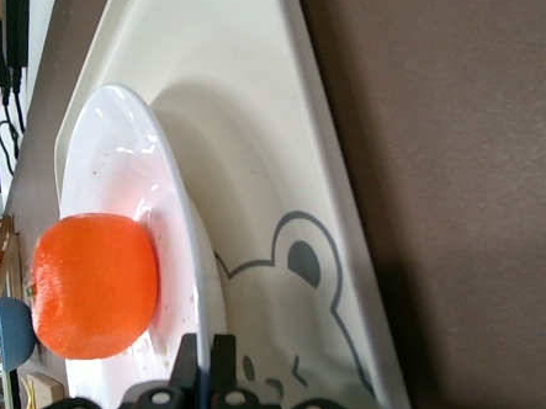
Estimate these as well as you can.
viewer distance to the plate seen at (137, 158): 23.1 cm
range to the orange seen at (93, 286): 21.3 cm
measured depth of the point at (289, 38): 14.1 cm
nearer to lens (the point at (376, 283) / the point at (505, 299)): the point at (505, 299)
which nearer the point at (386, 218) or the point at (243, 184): the point at (386, 218)
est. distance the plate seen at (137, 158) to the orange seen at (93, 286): 6.5 cm
